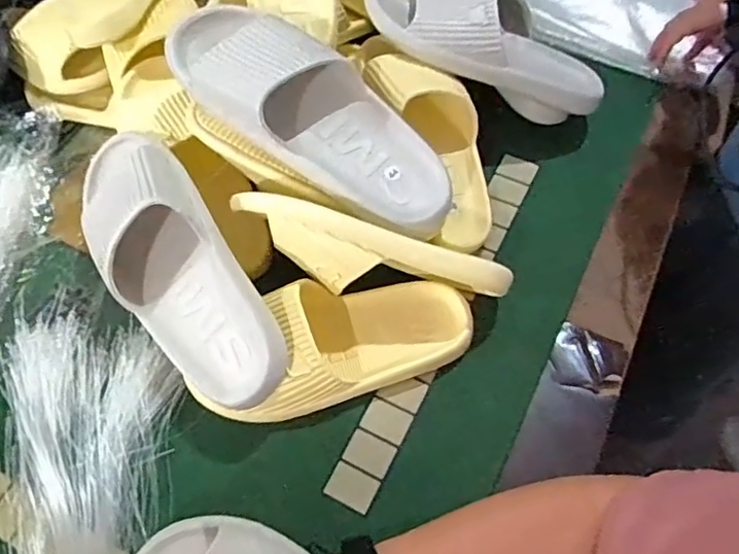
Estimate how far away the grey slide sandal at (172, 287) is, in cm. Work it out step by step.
Edge pixels: (100, 147), (256, 406)
Physical size ≈ 25.7 cm
Size in pixels = √((256 - 100)² + (406 - 147)²) = 302 px
Focal length ≈ 600 px
Distance = focal length × physical size / size in pixels = 600 × 25.7 / 302 = 51.1 cm
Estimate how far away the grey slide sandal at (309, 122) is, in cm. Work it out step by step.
Edge pixels: (178, 25), (452, 204)
Physical size ≈ 28.8 cm
Size in pixels = √((452 - 178)² + (204 - 25)²) = 327 px
Distance = focal length × physical size / size in pixels = 600 × 28.8 / 327 = 52.8 cm
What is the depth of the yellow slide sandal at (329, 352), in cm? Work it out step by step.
Edge pixels: (187, 388), (461, 294)
Physical size ≈ 25.3 cm
Size in pixels = √((461 - 187)² + (388 - 294)²) = 290 px
Distance = focal length × physical size / size in pixels = 600 × 25.3 / 290 = 52.3 cm
